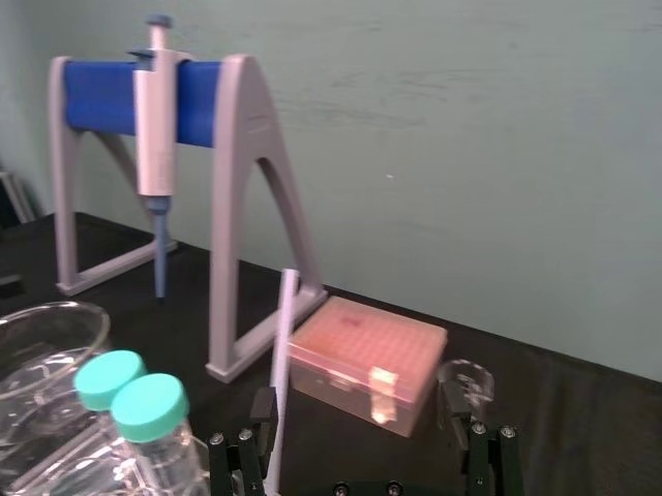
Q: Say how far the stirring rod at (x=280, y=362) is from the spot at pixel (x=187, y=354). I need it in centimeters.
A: 23.8 cm
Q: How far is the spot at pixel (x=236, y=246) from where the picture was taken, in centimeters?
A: 34.8 cm
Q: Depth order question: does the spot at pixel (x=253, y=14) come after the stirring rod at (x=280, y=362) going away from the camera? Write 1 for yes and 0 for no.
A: 1
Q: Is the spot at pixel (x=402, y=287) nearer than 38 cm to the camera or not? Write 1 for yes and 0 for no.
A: 0
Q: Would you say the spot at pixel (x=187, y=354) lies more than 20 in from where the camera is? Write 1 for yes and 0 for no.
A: 0
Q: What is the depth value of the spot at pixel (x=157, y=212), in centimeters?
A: 36.4 cm
